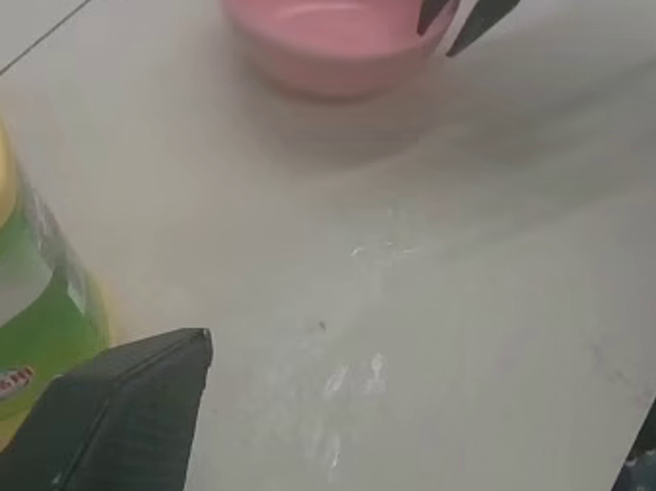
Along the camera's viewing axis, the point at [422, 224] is 0.381 meters out.
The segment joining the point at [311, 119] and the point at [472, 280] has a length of 0.125 meters.
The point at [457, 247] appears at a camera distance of 0.374 meters.
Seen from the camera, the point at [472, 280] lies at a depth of 0.365 meters.
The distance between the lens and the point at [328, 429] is 0.332 meters.
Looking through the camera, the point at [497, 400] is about 0.335 meters away.
